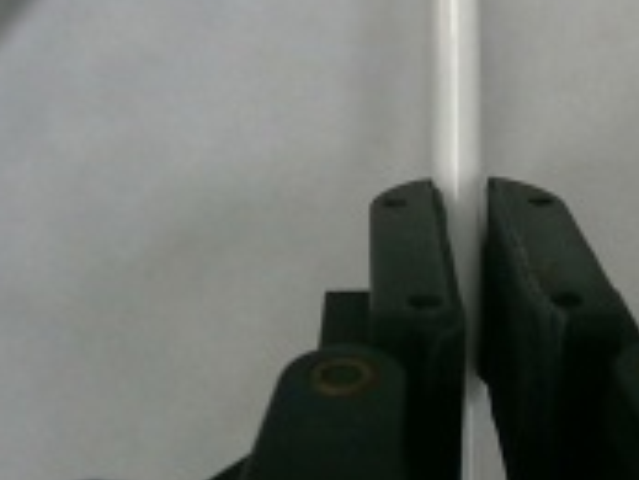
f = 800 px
<question>Please report the distance between the lens and pixel (164, 289). A rough figure will do. Say it as you would aloud.</question>
<answer>five inches</answer>
<question>How far do you reckon pixel (164, 289) is from pixel (323, 404)? A rough figure will do. Say it as you would aloud.</question>
<answer>three inches</answer>
<question>Measure how far pixel (164, 83) and pixel (182, 371) are from each other. A rough figure will do. Say it as you would aloud.</question>
<answer>two inches</answer>
<question>Can you tell how far pixel (182, 371) is from the camera? A rough figure will do. Say it as you would aloud.</question>
<answer>five inches</answer>
<question>In this picture, how far from the camera is pixel (94, 153)? A rough figure will do. Say it as you would aloud.</question>
<answer>five inches</answer>
<question>Compared with pixel (164, 83), is pixel (323, 404) closer to the camera? True or false?</question>
<answer>true</answer>
